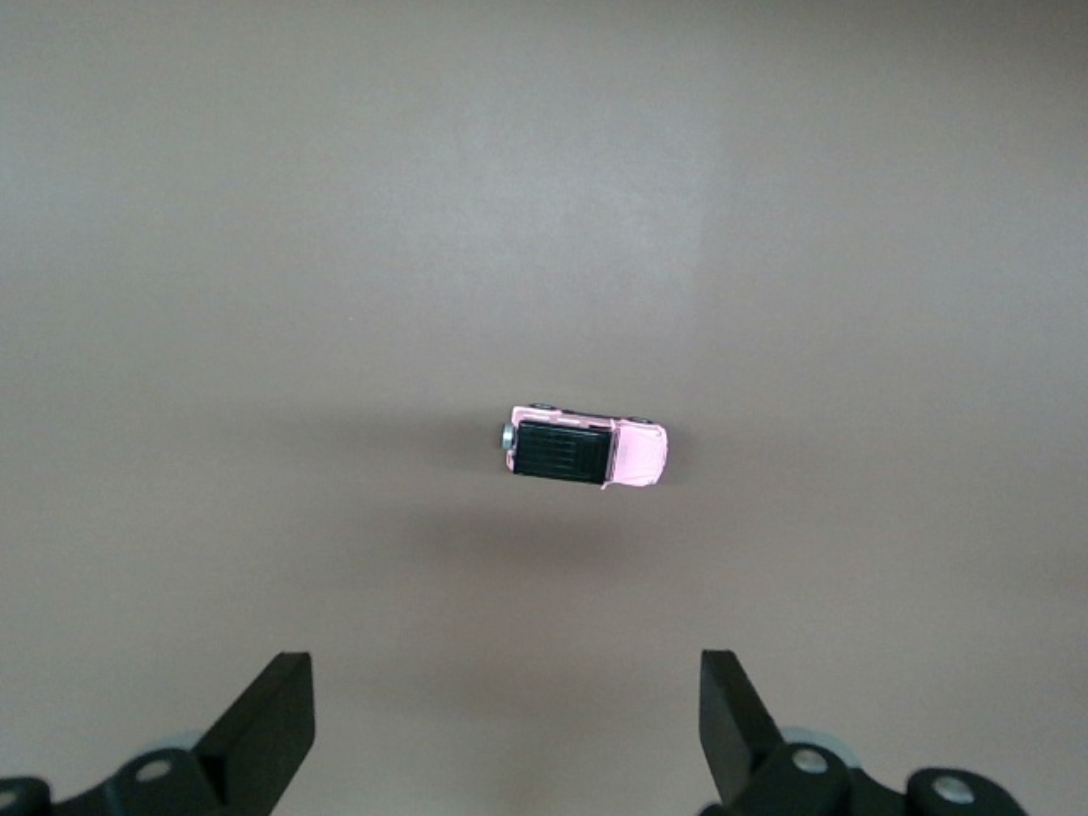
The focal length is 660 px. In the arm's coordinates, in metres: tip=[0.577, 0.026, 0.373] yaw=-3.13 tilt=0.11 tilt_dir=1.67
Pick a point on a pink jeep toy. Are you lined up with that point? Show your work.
Pink jeep toy: at (549, 442)
Where the gripper would land: (531, 408)
Gap right in the picture ≈ 0.014 m
Gap up in the picture ≈ -0.022 m
Picture right, in the arm's axes = (cos(yaw), sin(yaw)) = (cos(-3.13), sin(-3.13)) = (-1.000, -0.012)
Picture up, in the arm's axes = (-sin(yaw), cos(yaw)) = (0.012, -1.000)
Move = gap right · picture right + gap up · picture up = 0.014 · (-1.000, -0.012) + (-0.022) · (0.012, -1.000) = (-0.014, 0.022) m
New position = tip + move = (0.577, 0.026) + (-0.014, 0.022) = (0.563, 0.048) m
Distance to move = √((-0.014)² + 0.022²) = 0.026 m
Lined up (within 0.02 m)? 0.026 ≥ 0.02, so no
